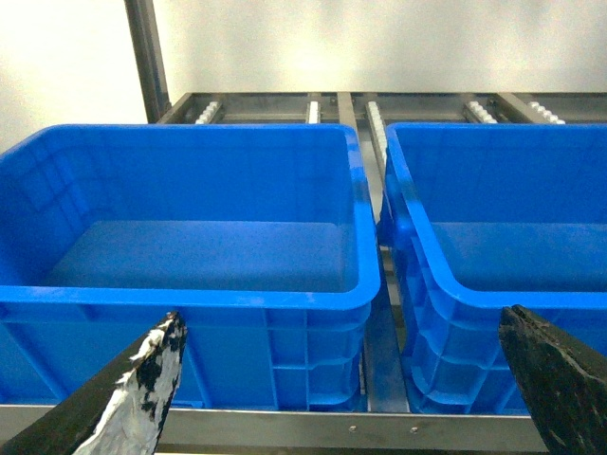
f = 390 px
Looking at this photo, is the point at (257, 116) or the point at (149, 40) farther from where the picture was taken? -> The point at (257, 116).
Looking at this photo, is the point at (320, 439) or the point at (350, 112) farther from where the picture was taken? -> The point at (350, 112).
Looking at this photo, is the point at (542, 282) or the point at (371, 274) farther from where the picture was taken? -> The point at (542, 282).
What's the depth of the point at (440, 202) in this frame? -> 56.4cm.
How far would I have to move to get from the point at (371, 274) to the point at (350, 112) in a straight line? -> 76.0cm.
Let me check the distance from the point at (542, 282) to the point at (257, 116). -> 86.8cm.
How distant is the point at (440, 202) from the point at (149, 40)? -> 77.1cm.
